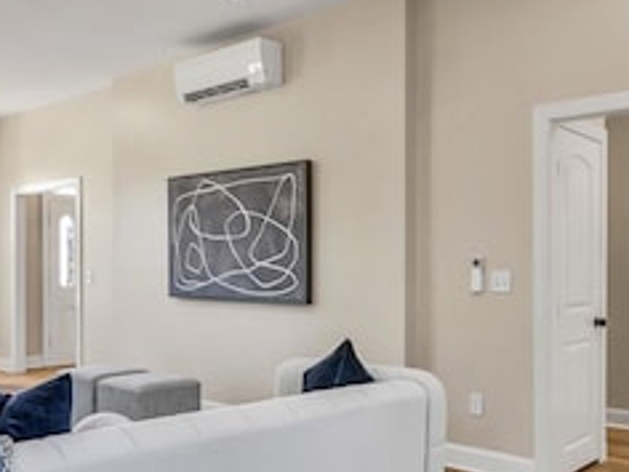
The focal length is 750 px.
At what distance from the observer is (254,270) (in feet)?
16.0

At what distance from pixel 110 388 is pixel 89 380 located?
0.32 m

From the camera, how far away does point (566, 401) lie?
397 centimetres

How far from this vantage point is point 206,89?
5.10m

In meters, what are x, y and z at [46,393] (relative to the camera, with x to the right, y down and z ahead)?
(-0.70, 0.41, 1.86)

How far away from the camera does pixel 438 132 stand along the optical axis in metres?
4.23

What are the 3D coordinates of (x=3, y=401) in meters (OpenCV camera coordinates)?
(-0.78, 0.42, 1.80)

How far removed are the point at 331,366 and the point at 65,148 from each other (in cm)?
495

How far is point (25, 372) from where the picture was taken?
7574mm

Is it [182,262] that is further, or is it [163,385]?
[182,262]

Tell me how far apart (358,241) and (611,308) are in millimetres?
2145

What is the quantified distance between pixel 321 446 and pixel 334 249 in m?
2.23

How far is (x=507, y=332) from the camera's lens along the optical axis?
3916mm

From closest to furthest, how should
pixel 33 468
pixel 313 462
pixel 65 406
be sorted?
pixel 33 468
pixel 65 406
pixel 313 462

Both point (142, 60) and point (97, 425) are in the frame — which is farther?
point (142, 60)

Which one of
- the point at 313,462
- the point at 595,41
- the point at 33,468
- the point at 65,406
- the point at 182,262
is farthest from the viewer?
the point at 182,262

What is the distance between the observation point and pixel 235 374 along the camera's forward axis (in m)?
5.04

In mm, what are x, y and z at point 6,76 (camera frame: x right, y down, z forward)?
(-2552, -1304, 6044)

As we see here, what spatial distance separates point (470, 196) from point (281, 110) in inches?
55.6

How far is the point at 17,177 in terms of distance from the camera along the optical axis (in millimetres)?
7529

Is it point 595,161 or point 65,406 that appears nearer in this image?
point 65,406

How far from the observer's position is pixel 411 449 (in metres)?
2.83

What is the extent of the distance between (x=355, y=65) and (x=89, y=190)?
10.9 feet
